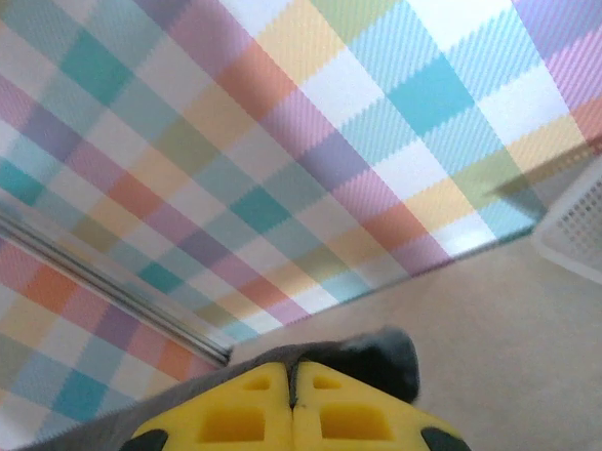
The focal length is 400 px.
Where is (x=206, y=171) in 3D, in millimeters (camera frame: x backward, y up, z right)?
(-705, 95, -166)

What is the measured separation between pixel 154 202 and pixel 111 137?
146mm

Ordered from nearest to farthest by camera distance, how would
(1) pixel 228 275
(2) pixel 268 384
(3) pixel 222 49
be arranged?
(2) pixel 268 384 → (3) pixel 222 49 → (1) pixel 228 275

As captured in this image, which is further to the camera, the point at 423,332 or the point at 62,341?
the point at 62,341

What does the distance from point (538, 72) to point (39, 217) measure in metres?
0.950

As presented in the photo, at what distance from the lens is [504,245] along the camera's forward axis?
0.699 m

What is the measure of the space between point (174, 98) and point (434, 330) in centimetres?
56.8

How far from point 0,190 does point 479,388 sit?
3.142ft

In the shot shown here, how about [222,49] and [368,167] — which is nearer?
[222,49]

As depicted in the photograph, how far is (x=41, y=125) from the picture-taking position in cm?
68.4

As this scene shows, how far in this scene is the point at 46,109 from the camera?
2.163 ft

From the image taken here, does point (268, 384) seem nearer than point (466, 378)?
Yes

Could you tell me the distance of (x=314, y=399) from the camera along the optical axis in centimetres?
7.1

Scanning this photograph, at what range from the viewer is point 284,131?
63.3cm

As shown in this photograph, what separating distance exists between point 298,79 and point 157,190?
350 mm

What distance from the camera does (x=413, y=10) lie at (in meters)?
0.498

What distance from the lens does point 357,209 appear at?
718mm

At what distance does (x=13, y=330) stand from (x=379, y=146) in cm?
79.3

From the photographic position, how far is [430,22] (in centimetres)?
50.5

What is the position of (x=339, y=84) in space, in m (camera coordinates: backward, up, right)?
(-0.571, 0.198, 0.054)

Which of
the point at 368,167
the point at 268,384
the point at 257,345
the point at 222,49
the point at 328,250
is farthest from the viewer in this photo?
the point at 257,345

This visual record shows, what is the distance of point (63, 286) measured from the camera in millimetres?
896

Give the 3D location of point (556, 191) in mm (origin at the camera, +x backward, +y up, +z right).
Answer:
(-639, 53, 397)
